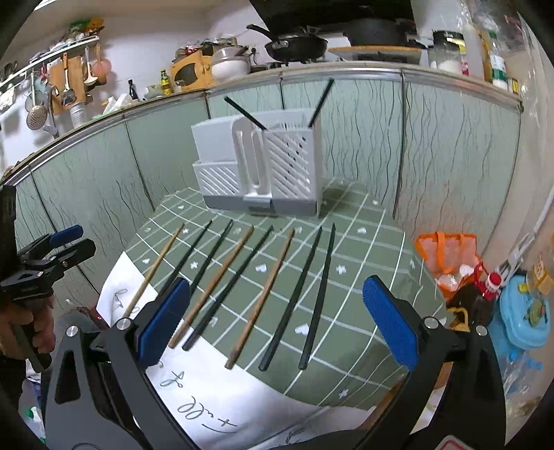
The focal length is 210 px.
Tell me the distance from the camera to the surface at <272, 244>. Report lengths in centimeters.
33.5
How much is the distance from the surface at <123, 71> to the surface at <384, 309>, in centimeters?
166.0
Which of the two, the surface at <170, 234> or the surface at <384, 309>, is further from the camera?
surface at <170, 234>
Give me the depth of the surface at <123, 71>. Report lengths in centimeters.
85.7
distance from the surface at <170, 234> to the surface at <106, 197>, in centimeters?
54.7
Nearer to camera: the surface at <306, 198>, or the surface at <380, 305>?
surface at <380, 305>
How far is the surface at <106, 197> from me, looking through this camera, in centimeters?
65.6
